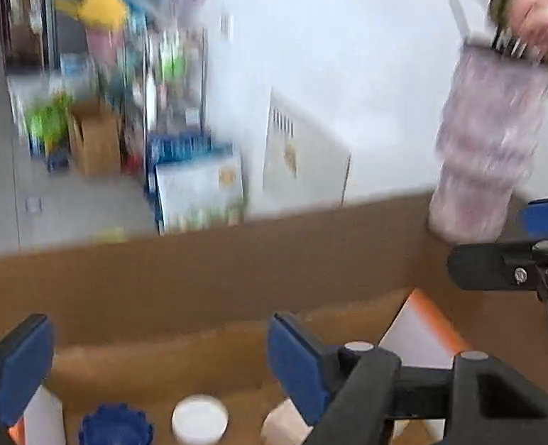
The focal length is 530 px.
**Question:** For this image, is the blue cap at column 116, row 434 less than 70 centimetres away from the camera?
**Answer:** Yes

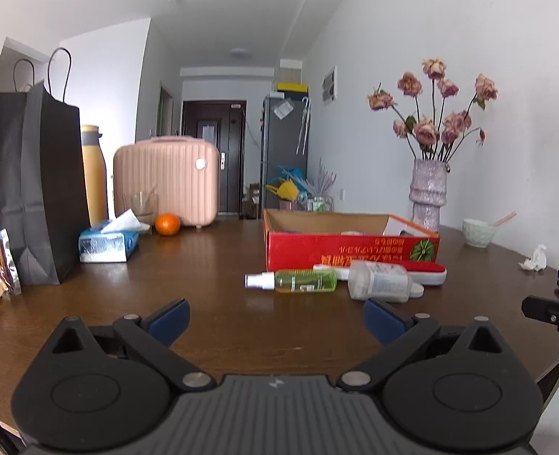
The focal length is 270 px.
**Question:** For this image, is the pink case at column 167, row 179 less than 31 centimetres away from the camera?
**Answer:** No

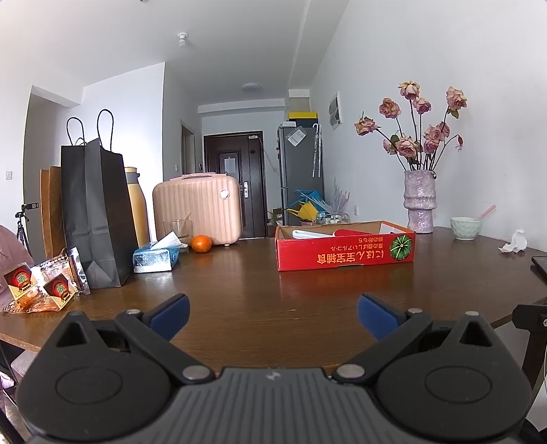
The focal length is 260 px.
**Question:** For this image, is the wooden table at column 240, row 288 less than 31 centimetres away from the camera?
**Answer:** No

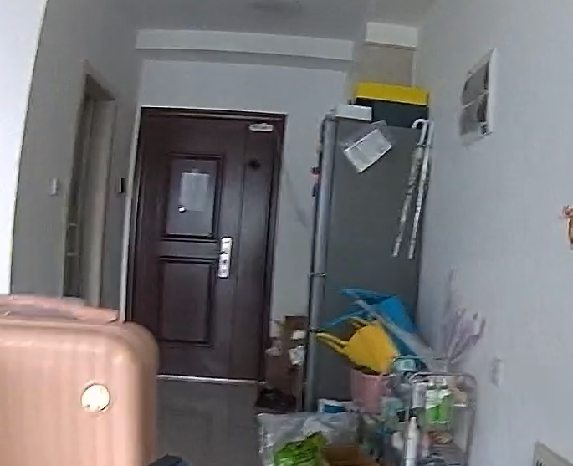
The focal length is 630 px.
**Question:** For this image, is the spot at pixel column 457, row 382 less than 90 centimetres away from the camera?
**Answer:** No

